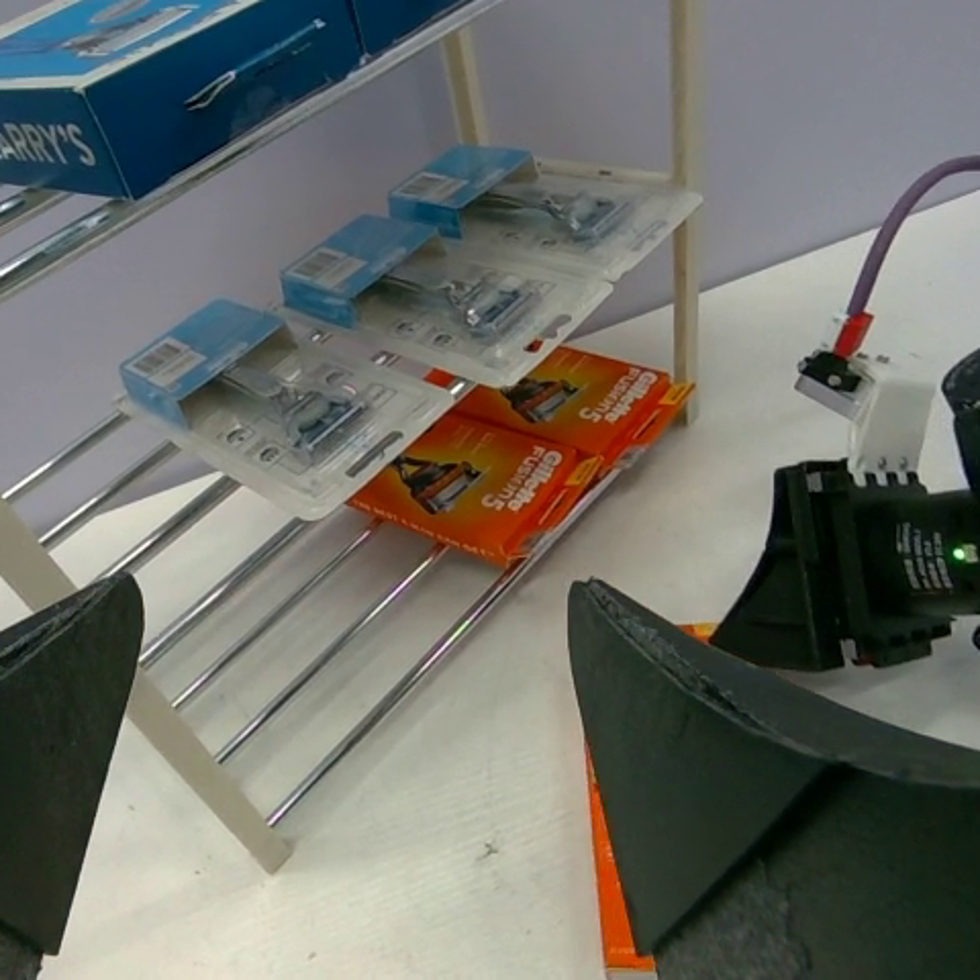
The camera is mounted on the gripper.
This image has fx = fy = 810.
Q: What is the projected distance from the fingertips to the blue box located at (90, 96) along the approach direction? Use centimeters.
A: 14.9 cm
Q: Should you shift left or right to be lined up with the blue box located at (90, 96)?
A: left
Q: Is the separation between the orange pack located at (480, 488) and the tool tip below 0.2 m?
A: nope
